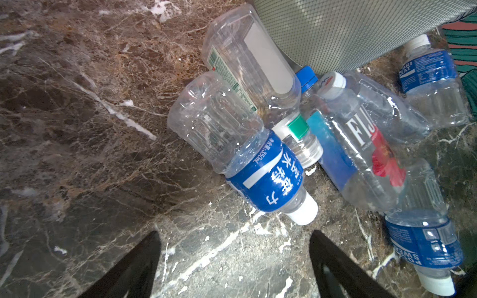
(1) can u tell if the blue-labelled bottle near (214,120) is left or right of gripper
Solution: I'm going with left.
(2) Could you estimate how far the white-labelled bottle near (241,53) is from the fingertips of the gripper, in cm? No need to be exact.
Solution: I'd put it at 14 cm.
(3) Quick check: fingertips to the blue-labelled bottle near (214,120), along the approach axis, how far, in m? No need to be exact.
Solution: Looks like 0.06 m.
